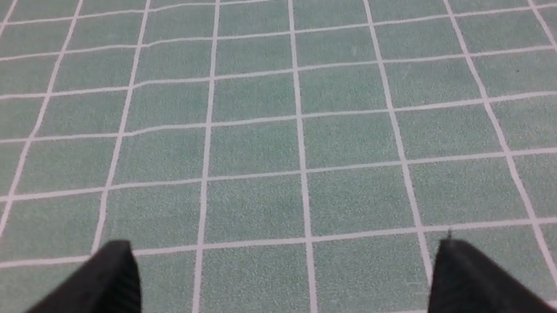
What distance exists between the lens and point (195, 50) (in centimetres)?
38.6

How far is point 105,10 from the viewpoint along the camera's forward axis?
0.427 m

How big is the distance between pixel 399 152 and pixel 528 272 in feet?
0.265

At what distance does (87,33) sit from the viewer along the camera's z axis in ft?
1.343

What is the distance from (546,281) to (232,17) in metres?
0.242

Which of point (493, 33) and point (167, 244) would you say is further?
point (493, 33)

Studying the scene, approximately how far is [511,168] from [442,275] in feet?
0.678

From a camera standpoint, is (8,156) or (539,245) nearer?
(539,245)

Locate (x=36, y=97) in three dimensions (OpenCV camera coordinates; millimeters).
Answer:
(-137, -33, 368)

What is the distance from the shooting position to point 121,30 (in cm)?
40.9

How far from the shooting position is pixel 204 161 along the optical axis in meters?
0.322

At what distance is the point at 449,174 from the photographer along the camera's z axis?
30.2 centimetres

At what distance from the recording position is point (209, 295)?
26.9 centimetres

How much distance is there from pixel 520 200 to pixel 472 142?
0.128 feet

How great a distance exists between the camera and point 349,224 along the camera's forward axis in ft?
0.942

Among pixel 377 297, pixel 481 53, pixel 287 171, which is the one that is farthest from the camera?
pixel 481 53

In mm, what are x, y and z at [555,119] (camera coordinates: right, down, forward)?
(135, -18, 320)

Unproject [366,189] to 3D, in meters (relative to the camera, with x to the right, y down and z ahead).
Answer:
(0.040, 0.015, 0.301)

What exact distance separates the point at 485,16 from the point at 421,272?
0.610ft

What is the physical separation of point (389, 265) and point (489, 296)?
0.180 m

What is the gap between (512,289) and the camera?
0.319 feet

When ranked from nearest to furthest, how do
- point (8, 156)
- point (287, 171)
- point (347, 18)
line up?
point (287, 171) → point (8, 156) → point (347, 18)

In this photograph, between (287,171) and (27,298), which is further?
(287,171)
